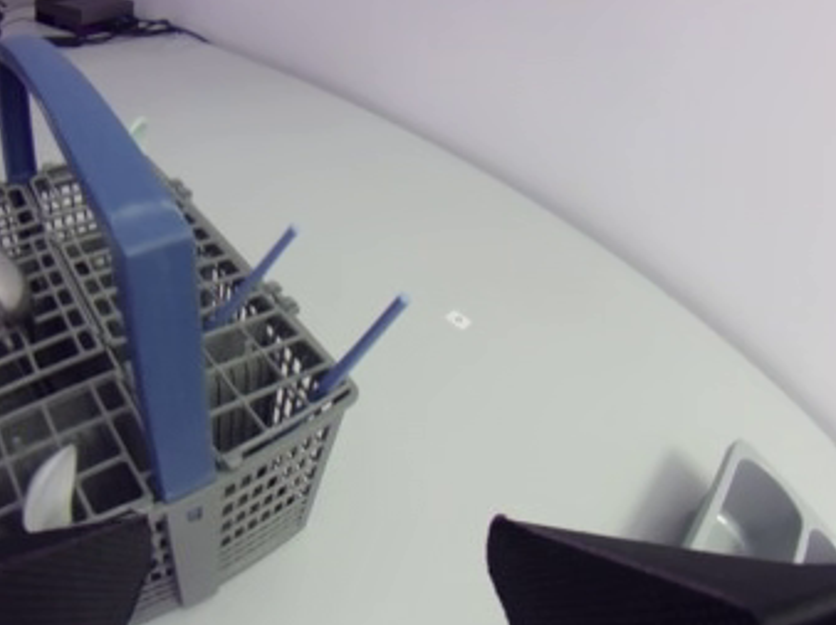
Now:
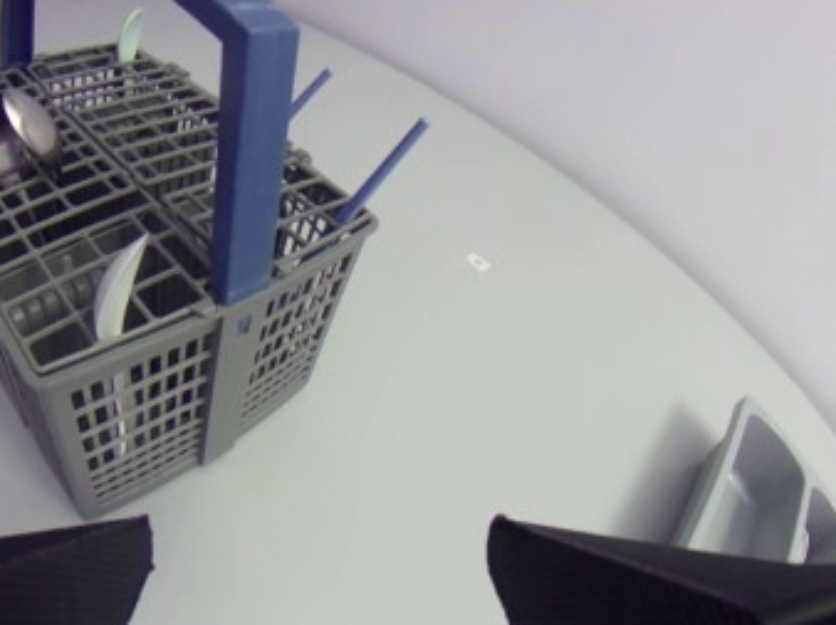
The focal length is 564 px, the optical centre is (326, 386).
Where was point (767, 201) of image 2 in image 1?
[764, 227]
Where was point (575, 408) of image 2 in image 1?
[554, 465]
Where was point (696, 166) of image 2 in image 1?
[688, 198]
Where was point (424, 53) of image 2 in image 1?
[413, 102]
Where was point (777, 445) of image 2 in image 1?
[773, 489]
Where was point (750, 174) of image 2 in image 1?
[744, 201]
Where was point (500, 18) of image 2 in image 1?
[484, 62]
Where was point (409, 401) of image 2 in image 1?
[378, 468]
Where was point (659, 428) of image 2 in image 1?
[650, 476]
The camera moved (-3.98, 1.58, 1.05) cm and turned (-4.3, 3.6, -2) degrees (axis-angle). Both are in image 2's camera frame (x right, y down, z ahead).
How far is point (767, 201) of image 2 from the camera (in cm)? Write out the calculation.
Same point in image 1: (764, 227)
Lens distortion: too large to triangulate
Estimated depth ≈ 43.5 cm
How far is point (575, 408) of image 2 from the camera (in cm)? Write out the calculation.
Same point in image 1: (554, 465)
Lens distortion: too large to triangulate
Estimated depth ≈ 35.9 cm
